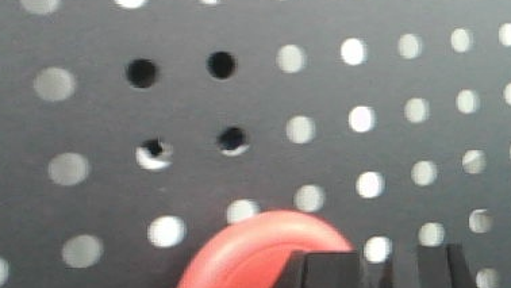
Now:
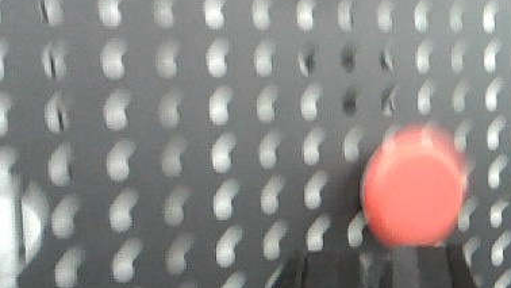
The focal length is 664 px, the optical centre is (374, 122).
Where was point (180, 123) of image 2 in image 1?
out of view
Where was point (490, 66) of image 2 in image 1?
[410, 51]
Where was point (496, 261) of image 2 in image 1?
out of view
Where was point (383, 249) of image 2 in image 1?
out of view
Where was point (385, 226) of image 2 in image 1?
out of view
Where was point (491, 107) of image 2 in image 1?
[416, 113]
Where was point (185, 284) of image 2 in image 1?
out of view
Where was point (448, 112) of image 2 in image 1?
[344, 130]
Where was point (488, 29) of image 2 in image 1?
out of view
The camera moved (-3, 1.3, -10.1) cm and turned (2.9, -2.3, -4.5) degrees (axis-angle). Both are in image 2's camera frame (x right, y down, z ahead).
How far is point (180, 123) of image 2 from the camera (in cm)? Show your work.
Match in image 1: out of view, so can't triangulate
Depth by eye ≈ 21.3 cm
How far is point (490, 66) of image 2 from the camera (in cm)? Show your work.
Match in image 1: (410, 51)
Lens distortion: small
With the camera's turn undone = (410, 51) rotated by (-2.9, 2.3, 4.5) degrees = (441, 89)
Disparity in x = 441 − 490 = -49 px
Pixels from centre = 441 − 374 = 67 px
Depth = (focal length × move right − pixels from centre × move ahead) ÷ disparity = (664 × (-3) − 67 × (-10.1)) ÷ (-49) = (-1992 − (-676.7)) ÷ (-49) = -1315.3 ÷ (-49) = 26.8 cm
